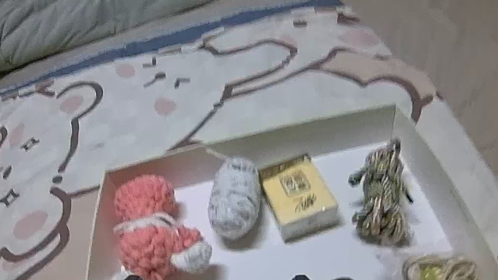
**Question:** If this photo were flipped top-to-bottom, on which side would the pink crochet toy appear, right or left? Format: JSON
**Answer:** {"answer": "left"}

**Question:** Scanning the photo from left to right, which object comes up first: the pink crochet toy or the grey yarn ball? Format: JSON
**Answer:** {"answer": "the pink crochet toy"}

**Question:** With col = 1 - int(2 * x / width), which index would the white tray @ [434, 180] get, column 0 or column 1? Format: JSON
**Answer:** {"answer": "column 0"}

